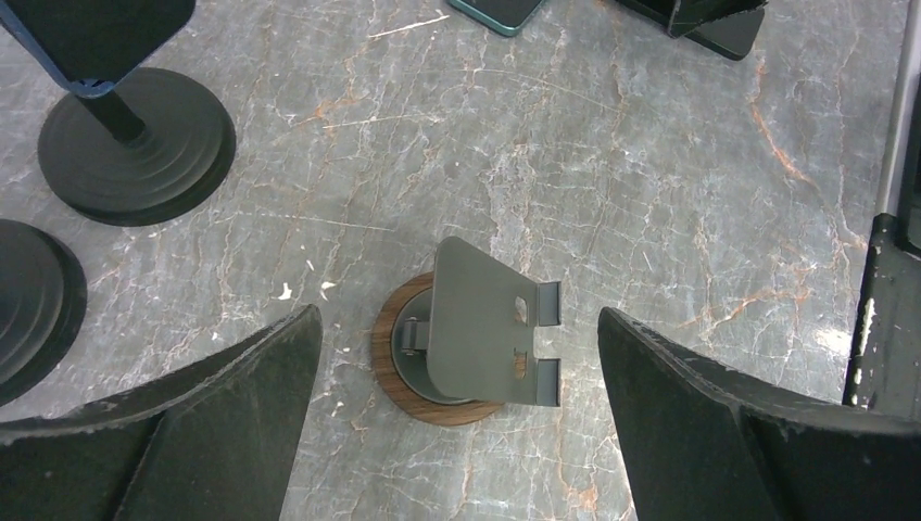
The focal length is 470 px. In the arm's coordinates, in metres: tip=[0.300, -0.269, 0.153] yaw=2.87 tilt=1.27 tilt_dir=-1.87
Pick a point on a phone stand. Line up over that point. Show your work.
Phone stand: pixel (455, 364)
Going straight down, the gripper lands at: (455, 348)
Error right in the picture ~ 0.001 m
Error up in the picture ~ -0.006 m
Picture right, in the arm's axes = (cos(yaw), sin(yaw)) = (cos(2.87), sin(2.87)) = (-0.963, 0.268)
Picture up, in the arm's axes = (-sin(yaw), cos(yaw)) = (-0.268, -0.963)
Move = error right * picture right + error up * picture up = 0.001 * (-0.963, 0.268) + (-0.006) * (-0.268, -0.963) = (0.001, 0.006) m
Target = tip + move = (0.300, -0.269) + (0.001, 0.006) = (0.301, -0.263) m
Length of the move = sqrt(0.001**2 + 0.006**2) = 0.006 m
Already lined up (within 0.02 m)? 0.006 < 0.02, so yes
